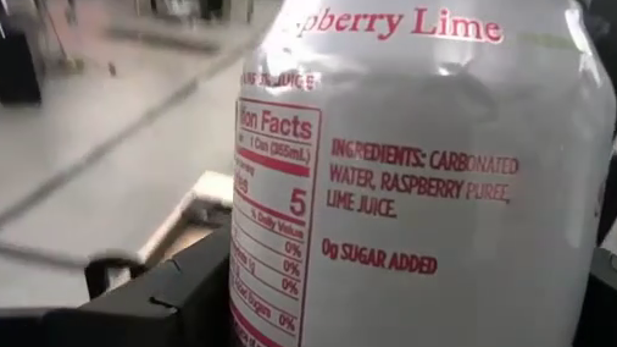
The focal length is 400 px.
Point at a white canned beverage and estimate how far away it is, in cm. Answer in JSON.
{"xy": [428, 104], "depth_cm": 5.6}
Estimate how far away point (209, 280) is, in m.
0.071
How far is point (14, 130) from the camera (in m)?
2.637
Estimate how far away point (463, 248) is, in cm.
5.8
